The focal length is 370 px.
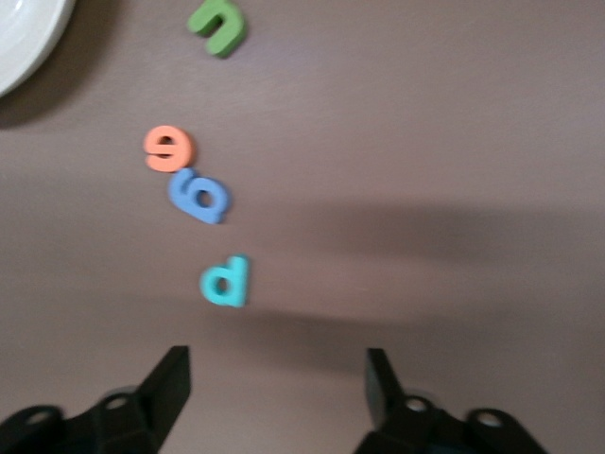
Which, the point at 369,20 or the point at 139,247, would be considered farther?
the point at 139,247

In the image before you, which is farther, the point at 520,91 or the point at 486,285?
the point at 486,285

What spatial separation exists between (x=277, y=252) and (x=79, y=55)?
158 millimetres

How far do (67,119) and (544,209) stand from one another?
278 mm

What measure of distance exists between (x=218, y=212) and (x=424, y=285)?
0.13m

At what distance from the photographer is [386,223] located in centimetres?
21.1

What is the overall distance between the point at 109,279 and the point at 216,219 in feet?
0.28

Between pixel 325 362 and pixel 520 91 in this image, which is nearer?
pixel 520 91

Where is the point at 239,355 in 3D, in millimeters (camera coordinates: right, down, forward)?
(-42, 82, 235)

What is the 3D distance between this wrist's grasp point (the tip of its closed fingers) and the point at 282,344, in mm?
69

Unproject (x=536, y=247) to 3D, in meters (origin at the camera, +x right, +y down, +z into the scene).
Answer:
(0.132, 0.011, 0.207)

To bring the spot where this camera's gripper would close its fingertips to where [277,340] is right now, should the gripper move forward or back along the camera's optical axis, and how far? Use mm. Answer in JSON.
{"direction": "forward", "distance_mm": 67}

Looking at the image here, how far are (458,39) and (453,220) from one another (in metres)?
0.10

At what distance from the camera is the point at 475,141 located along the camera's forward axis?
7.79 inches

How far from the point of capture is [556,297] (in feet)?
0.69

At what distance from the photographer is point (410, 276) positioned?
216 mm

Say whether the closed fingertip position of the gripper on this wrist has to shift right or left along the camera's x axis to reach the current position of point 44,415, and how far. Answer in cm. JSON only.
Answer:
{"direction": "left", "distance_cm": 6.3}

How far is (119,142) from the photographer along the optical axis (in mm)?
213

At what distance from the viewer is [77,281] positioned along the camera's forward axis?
233mm

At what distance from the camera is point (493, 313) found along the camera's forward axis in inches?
8.51

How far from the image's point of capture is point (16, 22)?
19.0 centimetres

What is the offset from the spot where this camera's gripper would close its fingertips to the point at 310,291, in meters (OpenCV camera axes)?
(0.014, -0.021, 0.059)

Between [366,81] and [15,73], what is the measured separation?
181 mm

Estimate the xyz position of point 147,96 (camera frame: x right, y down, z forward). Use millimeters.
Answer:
(-89, -75, 206)

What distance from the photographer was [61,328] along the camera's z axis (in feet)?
0.79
